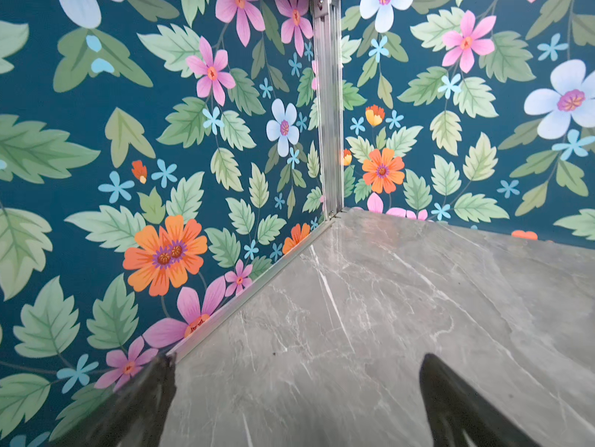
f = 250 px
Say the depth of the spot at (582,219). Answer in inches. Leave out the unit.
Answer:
14.4
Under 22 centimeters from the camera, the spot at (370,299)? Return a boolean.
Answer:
False
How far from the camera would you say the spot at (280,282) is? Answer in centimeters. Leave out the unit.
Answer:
35.1
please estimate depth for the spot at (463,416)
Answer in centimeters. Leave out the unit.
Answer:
7.0
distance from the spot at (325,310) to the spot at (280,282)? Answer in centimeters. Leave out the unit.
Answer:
8.0
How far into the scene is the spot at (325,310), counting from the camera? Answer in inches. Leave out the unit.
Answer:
11.8
